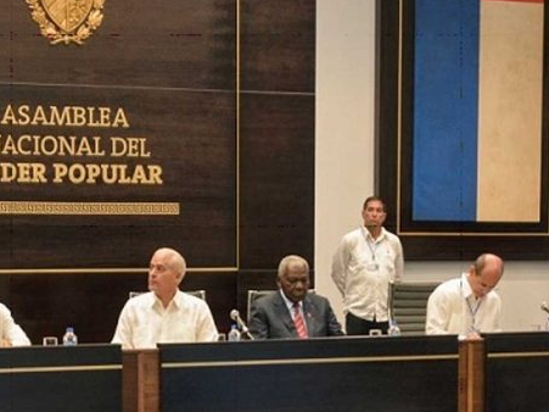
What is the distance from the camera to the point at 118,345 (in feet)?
14.0

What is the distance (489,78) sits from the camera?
8344mm

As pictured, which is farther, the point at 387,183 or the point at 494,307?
the point at 387,183

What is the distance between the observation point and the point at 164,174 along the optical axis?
7.42 metres

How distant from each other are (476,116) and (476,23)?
693 mm

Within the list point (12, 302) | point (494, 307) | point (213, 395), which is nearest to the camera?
point (213, 395)

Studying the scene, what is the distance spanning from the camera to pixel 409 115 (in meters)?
8.06

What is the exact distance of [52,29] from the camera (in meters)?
7.12

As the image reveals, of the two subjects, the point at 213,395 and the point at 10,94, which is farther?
the point at 10,94

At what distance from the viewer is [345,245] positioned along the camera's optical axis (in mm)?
7251

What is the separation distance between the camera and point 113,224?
730 centimetres

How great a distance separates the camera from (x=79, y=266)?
721cm

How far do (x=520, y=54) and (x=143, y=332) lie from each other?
177 inches

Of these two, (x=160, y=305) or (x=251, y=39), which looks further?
(x=251, y=39)

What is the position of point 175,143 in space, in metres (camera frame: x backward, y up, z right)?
(-7.44, 0.42, -0.66)

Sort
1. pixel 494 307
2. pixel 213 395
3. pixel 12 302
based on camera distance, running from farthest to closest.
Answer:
pixel 12 302, pixel 494 307, pixel 213 395

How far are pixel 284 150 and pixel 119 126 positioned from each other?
3.82ft

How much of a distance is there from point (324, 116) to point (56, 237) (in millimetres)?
2074

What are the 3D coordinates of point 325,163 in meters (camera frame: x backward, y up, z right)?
(-7.88, 0.30, 0.36)

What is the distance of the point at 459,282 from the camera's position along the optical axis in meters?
5.34

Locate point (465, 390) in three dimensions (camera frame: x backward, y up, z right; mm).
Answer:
(-4826, -803, 832)

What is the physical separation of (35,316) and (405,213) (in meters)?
2.76

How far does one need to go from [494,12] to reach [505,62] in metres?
0.38
